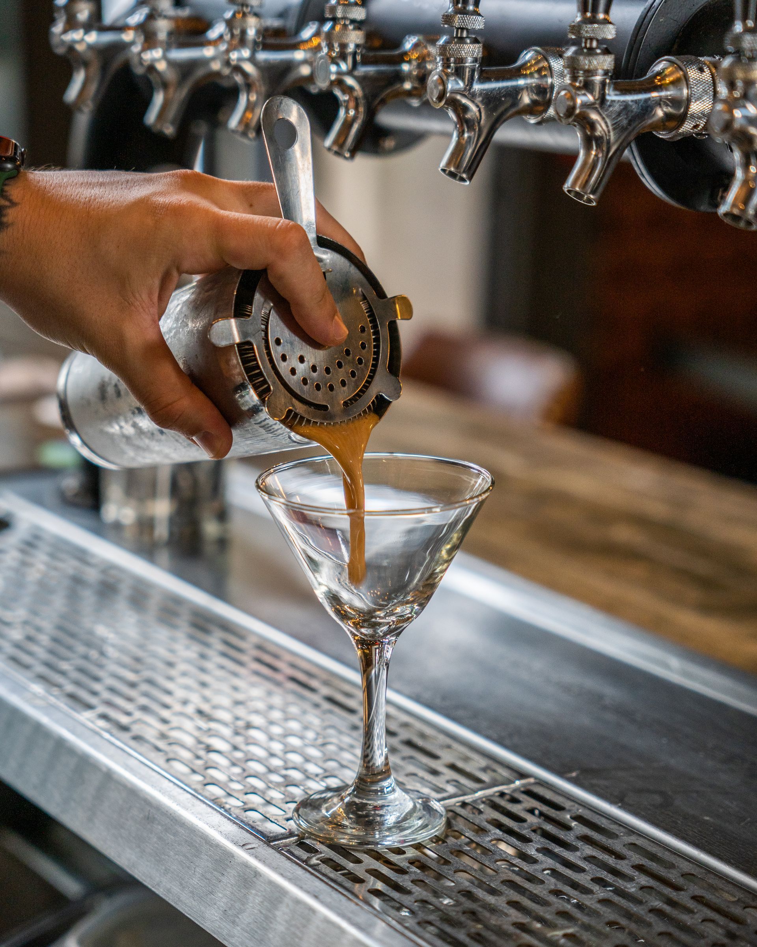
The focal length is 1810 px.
Would you say the metal cocktail shaker tin seen at (252, 344) is wider than 40 mm?
Yep
Which of these two is the bigger thing: the martini glass, the glass rim? Answer in a sentence.
Between the martini glass and the glass rim, the one that would be longer end to end is the martini glass.
How long is it, the glass stem, in millimetres? Answer in a sentence.
The maximum extent of the glass stem is roughly 69 mm.
what is distance of the glass stem to the camera
Report lengths in millimetres. Answer in a sentence.
The picture puts the glass stem at a depth of 785 mm.
